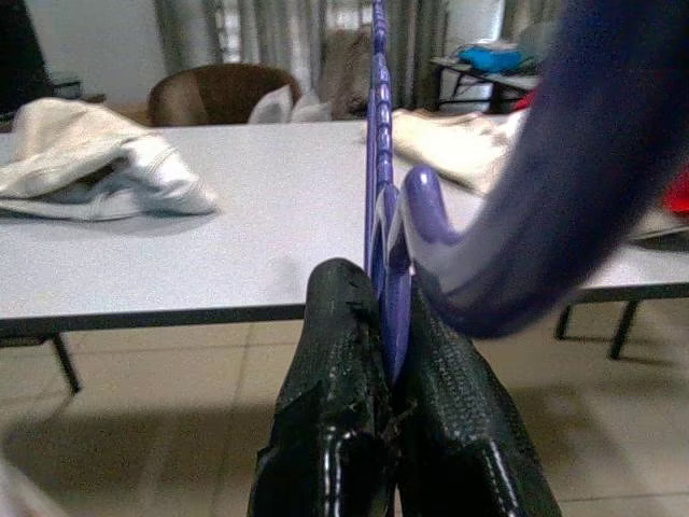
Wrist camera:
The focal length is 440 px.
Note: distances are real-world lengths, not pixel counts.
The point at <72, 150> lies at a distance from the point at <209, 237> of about two hundred twenty-nine millimetres.
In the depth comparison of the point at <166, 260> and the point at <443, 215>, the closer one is the point at <443, 215>.
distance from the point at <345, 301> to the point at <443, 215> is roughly twenty-two millimetres
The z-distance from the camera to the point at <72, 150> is five hundred twenty-six millimetres.
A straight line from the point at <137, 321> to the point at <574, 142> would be three hundred forty-nine millimetres long.
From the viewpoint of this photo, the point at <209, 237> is four hundred fifty-four millimetres away.
